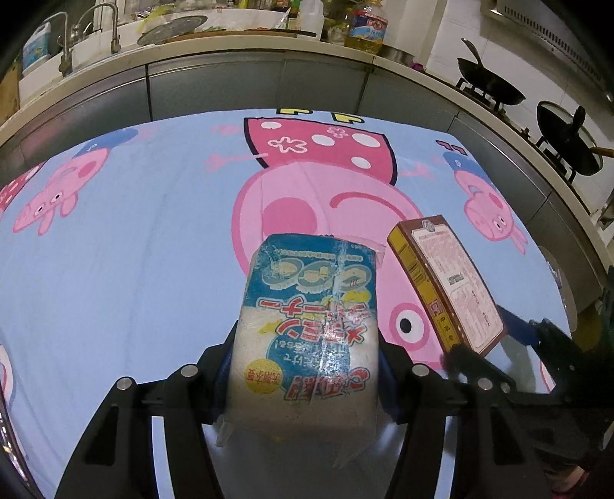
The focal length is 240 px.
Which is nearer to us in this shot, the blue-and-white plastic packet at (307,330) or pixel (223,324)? the blue-and-white plastic packet at (307,330)
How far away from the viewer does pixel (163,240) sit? about 15.3 centimeters
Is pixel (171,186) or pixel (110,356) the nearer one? pixel (110,356)
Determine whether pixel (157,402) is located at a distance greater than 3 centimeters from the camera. yes
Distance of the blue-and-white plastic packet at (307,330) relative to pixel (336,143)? about 25.1 centimeters
